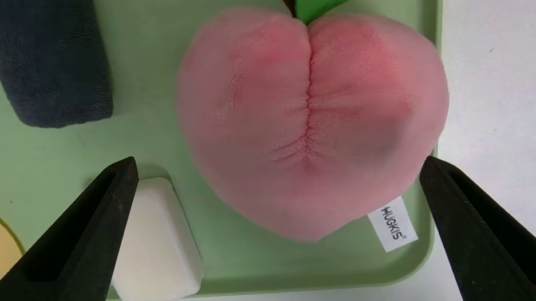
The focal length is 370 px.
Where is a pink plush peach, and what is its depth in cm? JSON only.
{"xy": [312, 103], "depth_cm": 14.4}
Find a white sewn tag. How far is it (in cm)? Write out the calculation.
Position in the image: (389, 217)
Edge pixels: (376, 233), (408, 217)
Span in the image = √((408 − 376)² + (233 − 217)²) = 36 px
Physical span ≈ 2.3 cm
Depth = focal length × physical span / span in the image = 370 × 2.3 / 36 = 23.6 cm
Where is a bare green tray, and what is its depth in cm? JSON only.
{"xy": [35, 164], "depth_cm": 25.9}
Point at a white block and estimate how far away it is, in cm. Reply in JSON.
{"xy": [157, 274], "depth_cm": 24.9}
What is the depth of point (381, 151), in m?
0.15
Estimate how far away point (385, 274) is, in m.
0.26
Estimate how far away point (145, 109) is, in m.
0.24
